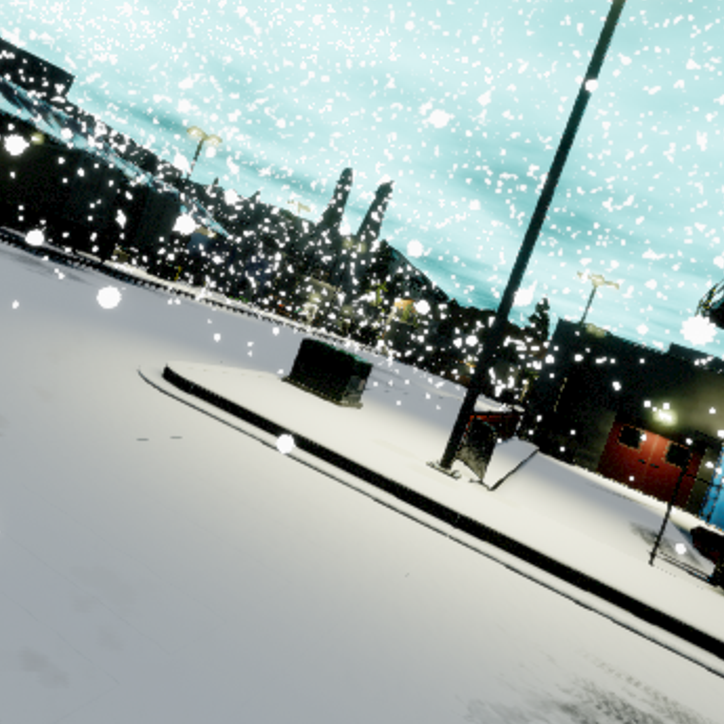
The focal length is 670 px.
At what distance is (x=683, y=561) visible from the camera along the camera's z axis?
45.9 feet

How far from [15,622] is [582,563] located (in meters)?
7.09

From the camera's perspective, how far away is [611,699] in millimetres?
5867

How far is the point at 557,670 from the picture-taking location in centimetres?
596

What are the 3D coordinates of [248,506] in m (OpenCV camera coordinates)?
(-1.12, 1.34, 6.56)

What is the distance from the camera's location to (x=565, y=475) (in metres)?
21.6

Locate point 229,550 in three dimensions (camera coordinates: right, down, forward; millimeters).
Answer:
(-1055, 1422, 5343)

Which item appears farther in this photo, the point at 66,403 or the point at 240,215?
the point at 240,215

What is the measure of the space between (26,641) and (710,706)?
602 cm

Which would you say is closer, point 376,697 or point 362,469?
point 376,697

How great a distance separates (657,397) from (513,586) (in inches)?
823

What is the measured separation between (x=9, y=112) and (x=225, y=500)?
33.0 metres

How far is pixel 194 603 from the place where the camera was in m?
4.29

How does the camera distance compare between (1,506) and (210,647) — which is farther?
(1,506)

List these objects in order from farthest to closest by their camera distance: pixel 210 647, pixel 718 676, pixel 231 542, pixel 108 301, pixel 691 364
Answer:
1. pixel 691 364
2. pixel 718 676
3. pixel 231 542
4. pixel 108 301
5. pixel 210 647

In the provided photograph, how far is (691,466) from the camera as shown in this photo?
86.2ft

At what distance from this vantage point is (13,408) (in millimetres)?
6351

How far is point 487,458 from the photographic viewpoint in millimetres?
11715

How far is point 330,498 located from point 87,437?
2952 mm

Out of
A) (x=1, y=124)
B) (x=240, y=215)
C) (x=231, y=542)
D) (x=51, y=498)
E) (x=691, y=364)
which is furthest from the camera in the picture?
(x=240, y=215)

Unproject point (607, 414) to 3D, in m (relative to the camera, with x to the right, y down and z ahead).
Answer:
(8.97, 1.73, 27.03)

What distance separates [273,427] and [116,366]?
9.28 ft

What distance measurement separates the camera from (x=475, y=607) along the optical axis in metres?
6.57
